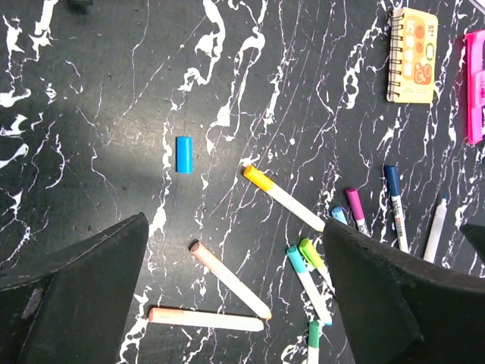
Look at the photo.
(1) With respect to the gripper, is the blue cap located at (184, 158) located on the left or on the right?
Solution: Left, judging by the image.
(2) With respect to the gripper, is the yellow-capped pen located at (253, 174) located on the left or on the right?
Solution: Right, judging by the image.
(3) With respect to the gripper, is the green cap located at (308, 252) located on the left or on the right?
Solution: Right, judging by the image.
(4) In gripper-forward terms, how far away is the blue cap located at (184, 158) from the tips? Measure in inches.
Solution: 3.7 in.
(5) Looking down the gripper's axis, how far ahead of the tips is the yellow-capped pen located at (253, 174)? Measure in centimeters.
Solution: The yellow-capped pen located at (253, 174) is 10.6 cm ahead.
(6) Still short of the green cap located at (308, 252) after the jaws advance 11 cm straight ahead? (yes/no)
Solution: no
